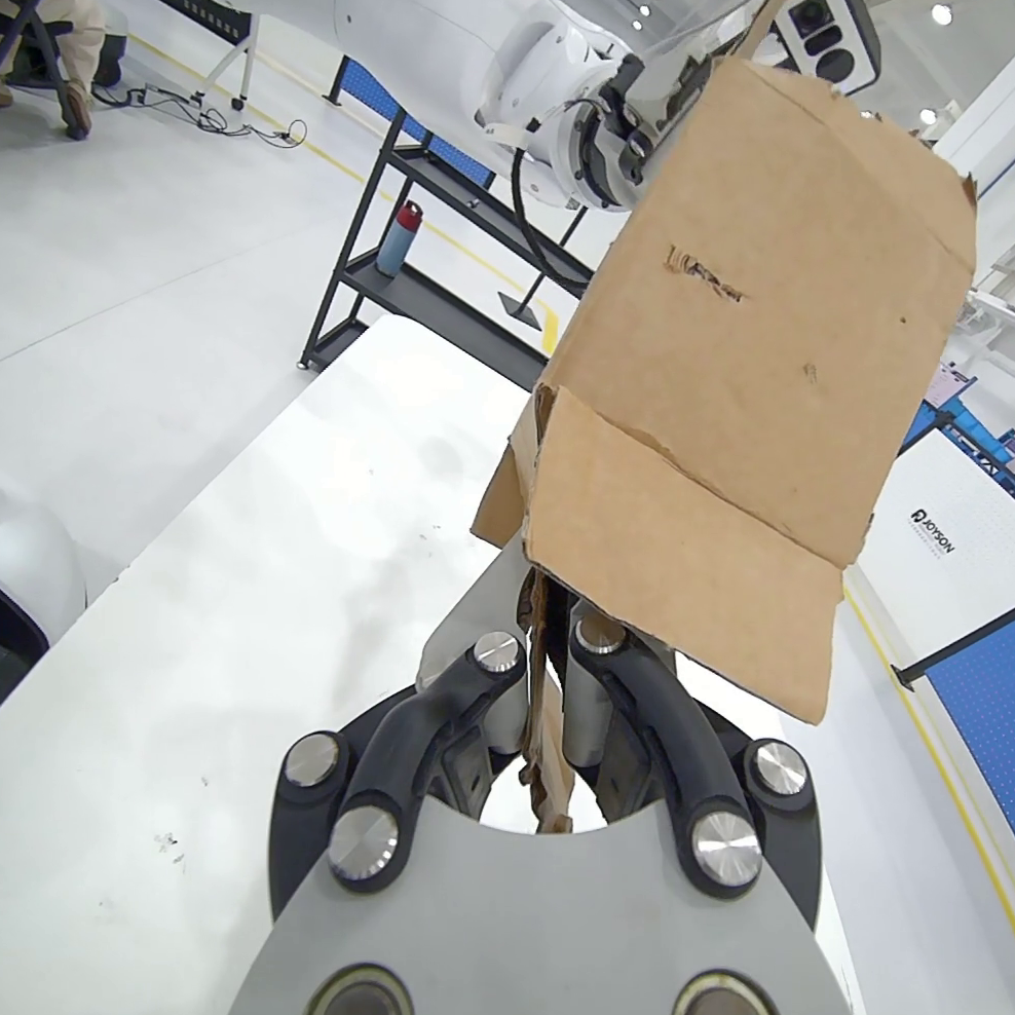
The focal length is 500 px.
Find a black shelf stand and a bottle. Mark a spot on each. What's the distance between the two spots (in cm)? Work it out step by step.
Black shelf stand: pixel (414, 296), depth ≈ 133.4 cm
Bottle: pixel (391, 255), depth ≈ 130.7 cm
Offset across the image ≈ 11.3 cm
Depth offset = 133.4 - 130.7 = 2.7 cm
Straight-line distance = √(offset across the image² + depth offset²) = √(11.3² + 2.7²) = 11.6 cm
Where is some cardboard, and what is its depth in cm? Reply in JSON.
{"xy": [715, 420], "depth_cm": 9.2}
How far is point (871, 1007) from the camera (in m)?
1.15
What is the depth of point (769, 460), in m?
0.09
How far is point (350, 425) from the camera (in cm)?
44.1
